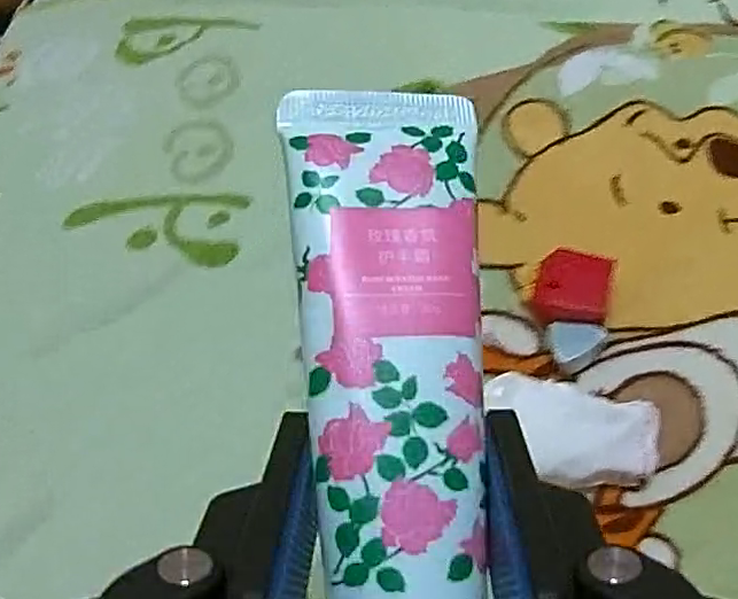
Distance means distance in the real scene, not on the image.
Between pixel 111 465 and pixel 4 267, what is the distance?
260 mm

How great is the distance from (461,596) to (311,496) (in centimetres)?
2.9

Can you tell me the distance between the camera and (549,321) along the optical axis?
52.6 centimetres

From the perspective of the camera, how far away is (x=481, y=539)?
10.9cm

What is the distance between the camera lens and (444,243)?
0.12 metres

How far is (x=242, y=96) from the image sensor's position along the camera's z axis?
74.3 centimetres

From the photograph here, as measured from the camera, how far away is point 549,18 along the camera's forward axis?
2.478 feet

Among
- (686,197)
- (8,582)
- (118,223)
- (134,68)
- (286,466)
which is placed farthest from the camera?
(134,68)

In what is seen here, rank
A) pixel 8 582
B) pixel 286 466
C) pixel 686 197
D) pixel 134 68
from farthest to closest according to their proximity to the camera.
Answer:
1. pixel 134 68
2. pixel 686 197
3. pixel 8 582
4. pixel 286 466

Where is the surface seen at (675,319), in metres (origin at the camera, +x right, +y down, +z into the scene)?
(0.237, 0.018, 0.514)

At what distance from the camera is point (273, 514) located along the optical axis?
0.315 ft

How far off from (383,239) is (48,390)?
51.1 cm

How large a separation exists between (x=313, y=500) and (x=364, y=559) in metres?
0.01

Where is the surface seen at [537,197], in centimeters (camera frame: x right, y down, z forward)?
(14.8, -8.8, 60.6)

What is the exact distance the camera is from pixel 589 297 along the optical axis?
0.51m

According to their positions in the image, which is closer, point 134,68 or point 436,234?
point 436,234

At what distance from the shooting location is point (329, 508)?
4.15 inches

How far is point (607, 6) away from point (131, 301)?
0.62 metres

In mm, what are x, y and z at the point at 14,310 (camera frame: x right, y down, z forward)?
(-329, 14, 599)

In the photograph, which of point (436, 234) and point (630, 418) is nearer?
point (436, 234)

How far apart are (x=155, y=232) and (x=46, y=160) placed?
0.20 m

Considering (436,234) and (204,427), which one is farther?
(204,427)

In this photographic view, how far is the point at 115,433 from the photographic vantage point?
517 mm
